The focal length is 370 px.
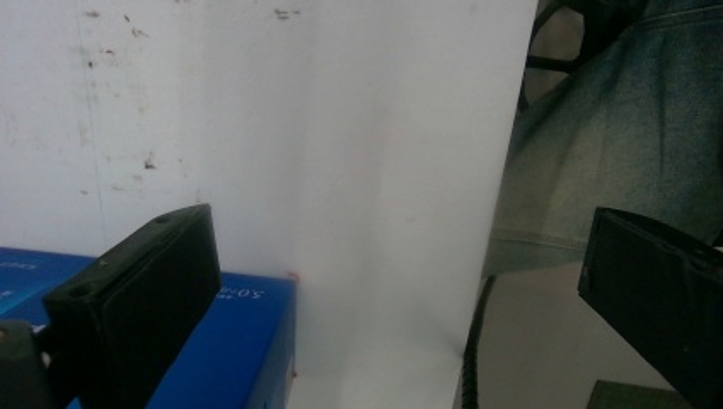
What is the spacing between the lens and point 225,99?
253mm

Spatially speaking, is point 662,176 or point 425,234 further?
point 662,176

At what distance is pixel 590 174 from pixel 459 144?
0.198m

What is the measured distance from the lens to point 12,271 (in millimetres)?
259

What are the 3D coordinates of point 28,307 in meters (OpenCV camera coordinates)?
(-0.202, 0.062, 0.223)

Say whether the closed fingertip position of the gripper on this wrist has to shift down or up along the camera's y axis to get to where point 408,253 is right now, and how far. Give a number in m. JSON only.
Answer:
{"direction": "down", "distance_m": 0.029}

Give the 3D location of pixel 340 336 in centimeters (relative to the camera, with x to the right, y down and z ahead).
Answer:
(-1.8, 10.9, 30.5)

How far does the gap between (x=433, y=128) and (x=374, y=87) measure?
0.162 ft

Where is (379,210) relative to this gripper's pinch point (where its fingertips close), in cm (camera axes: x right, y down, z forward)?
(0.3, -0.3, 15.9)

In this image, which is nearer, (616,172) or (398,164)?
(398,164)

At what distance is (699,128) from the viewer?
0.334 metres

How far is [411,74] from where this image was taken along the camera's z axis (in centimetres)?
24.5

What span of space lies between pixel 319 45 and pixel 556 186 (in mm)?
279

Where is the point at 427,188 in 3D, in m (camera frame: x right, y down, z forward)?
(0.047, -0.012, 0.267)

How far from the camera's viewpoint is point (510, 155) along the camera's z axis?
0.401m

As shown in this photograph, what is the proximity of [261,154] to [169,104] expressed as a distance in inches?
2.80

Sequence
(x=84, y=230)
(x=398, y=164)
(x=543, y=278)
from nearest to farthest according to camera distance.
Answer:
1. (x=398, y=164)
2. (x=84, y=230)
3. (x=543, y=278)

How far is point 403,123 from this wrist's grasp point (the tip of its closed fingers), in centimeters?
15.6

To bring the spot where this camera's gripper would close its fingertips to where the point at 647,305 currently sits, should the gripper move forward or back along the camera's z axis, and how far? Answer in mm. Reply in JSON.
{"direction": "back", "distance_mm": 39}

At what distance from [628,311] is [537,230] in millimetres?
334

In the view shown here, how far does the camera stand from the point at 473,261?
0.282 metres

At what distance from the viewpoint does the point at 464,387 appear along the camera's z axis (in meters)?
0.294

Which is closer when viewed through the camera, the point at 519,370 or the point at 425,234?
the point at 425,234

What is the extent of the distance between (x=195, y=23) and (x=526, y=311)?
101.6 cm

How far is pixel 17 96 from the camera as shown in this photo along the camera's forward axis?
25.7 centimetres

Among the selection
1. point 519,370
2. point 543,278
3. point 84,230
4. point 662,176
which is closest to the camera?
point 84,230

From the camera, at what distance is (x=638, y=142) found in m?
0.356
